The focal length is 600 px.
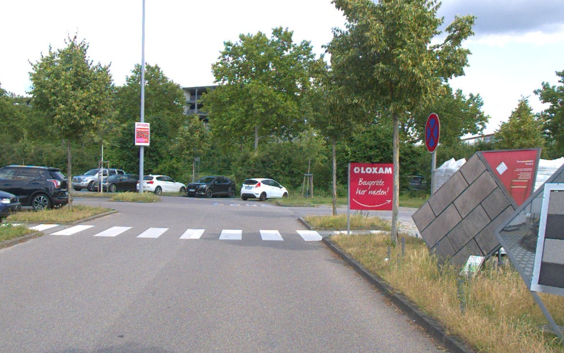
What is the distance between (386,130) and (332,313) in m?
38.9

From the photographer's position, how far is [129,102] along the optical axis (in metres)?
64.7

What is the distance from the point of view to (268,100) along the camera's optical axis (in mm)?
55247

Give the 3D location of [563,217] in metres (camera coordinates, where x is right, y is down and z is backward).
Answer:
(2.40, 0.33, -5.21)

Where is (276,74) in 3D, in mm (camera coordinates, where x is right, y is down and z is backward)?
(-571, -9274, -57378)

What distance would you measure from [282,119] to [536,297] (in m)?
52.1

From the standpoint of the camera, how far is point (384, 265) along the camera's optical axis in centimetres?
916

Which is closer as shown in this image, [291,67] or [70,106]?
[70,106]

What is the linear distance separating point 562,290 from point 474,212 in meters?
2.85

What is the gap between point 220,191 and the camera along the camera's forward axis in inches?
1703

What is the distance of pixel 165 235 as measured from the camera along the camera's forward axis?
47.2 ft

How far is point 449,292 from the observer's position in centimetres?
661

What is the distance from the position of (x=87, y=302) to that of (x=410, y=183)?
40.4 meters

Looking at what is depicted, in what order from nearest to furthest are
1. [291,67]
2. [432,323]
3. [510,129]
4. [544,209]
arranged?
[544,209] → [432,323] → [510,129] → [291,67]

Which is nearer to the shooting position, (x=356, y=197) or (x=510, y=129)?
(x=356, y=197)

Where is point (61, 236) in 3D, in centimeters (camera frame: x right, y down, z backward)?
(-502, 130, -1347)

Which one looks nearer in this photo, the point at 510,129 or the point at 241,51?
the point at 510,129

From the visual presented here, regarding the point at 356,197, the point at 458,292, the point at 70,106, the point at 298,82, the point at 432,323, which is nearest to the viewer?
the point at 432,323

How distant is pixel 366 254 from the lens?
1055cm

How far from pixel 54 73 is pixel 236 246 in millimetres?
9966

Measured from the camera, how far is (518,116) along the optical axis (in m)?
33.7

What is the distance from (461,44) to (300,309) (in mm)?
7275

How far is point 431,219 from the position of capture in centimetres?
834
